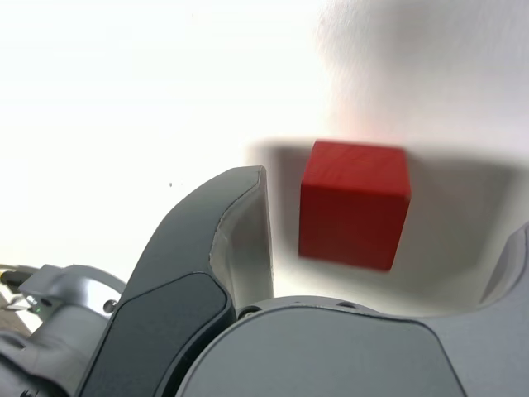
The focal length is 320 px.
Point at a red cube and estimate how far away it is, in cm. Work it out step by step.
Position in the image: (355, 185)
Edge pixels: (301, 193), (406, 212)
Apparent size = √((406 − 301)² + (212 − 193)²) = 107 px
Physical size ≈ 4.0 cm
Distance = focal length × physical size / apparent size = 320 × 4.0 / 107 = 12.0 cm
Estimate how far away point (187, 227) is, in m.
0.09
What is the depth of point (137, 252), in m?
0.25
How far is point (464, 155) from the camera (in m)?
0.14
